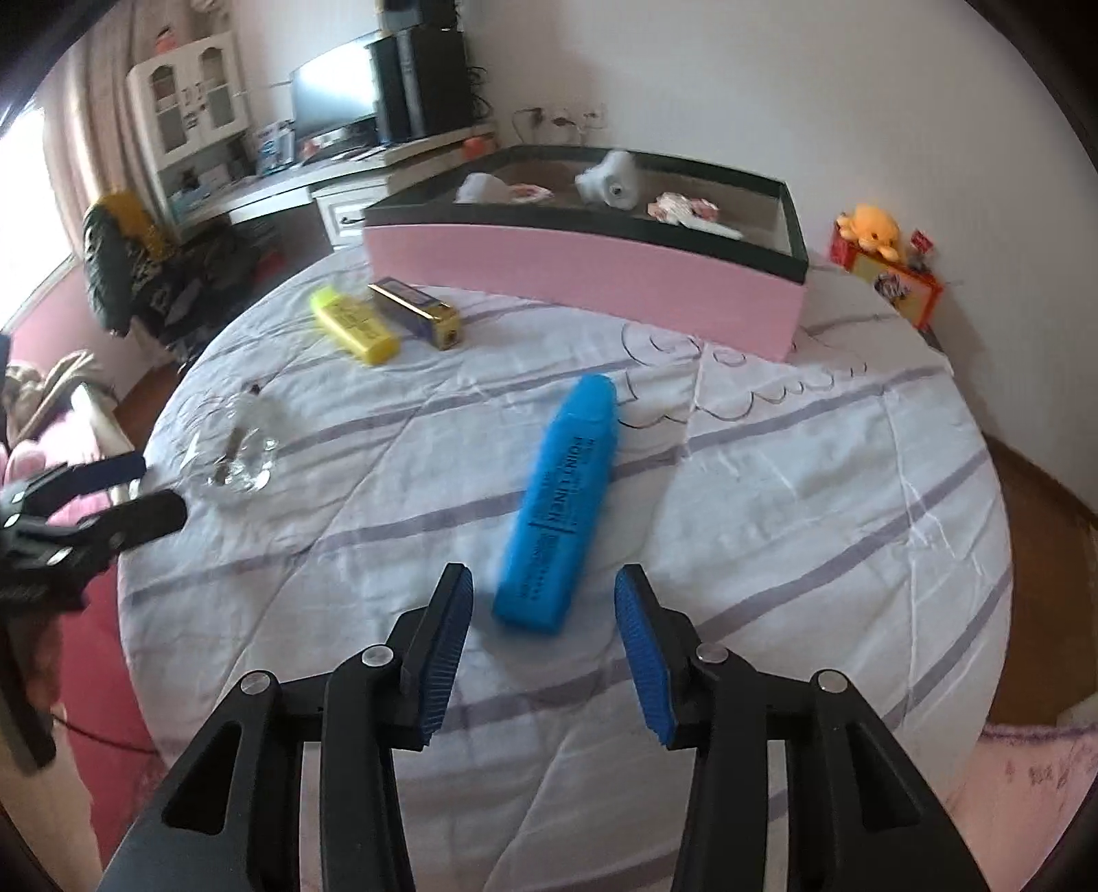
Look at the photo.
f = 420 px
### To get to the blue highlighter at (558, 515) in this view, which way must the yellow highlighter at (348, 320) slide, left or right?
right

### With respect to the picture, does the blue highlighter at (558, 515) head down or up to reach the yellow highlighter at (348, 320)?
up

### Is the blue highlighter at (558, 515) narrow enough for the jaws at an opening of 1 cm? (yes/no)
No

